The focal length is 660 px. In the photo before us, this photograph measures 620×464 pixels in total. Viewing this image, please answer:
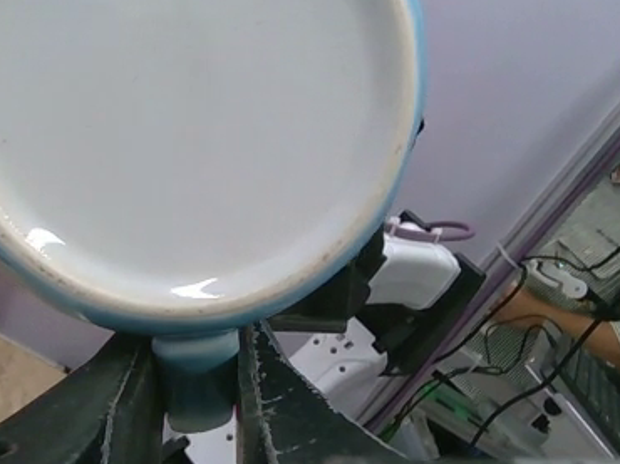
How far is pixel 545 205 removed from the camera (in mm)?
795

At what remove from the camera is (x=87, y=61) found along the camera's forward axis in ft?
0.274

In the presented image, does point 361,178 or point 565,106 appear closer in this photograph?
point 361,178

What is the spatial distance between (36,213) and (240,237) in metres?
0.029

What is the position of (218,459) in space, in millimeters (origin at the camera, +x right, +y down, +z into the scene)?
(-78, 192, 550)

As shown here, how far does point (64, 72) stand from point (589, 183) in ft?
2.564

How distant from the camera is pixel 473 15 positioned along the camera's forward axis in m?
0.724

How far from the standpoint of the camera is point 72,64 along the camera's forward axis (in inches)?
3.28

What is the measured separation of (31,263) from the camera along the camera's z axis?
3.43 inches

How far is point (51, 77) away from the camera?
0.083 m

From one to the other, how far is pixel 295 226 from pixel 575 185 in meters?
0.751

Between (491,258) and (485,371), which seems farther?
(485,371)

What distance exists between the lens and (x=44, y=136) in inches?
3.35

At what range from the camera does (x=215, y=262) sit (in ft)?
0.315

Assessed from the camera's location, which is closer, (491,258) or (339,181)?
(339,181)

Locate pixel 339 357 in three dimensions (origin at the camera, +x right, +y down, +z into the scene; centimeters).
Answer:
(2.4, 11.1, 59.0)

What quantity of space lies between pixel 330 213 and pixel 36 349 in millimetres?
813

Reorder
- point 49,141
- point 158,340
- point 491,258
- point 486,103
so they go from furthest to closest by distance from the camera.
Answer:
point 491,258, point 486,103, point 158,340, point 49,141

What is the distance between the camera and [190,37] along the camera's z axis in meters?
0.086

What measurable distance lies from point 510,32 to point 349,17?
0.703 metres

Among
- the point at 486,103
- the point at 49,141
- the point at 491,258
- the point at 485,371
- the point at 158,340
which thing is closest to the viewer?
the point at 49,141

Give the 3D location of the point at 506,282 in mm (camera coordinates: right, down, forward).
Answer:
(231, 59, 807)
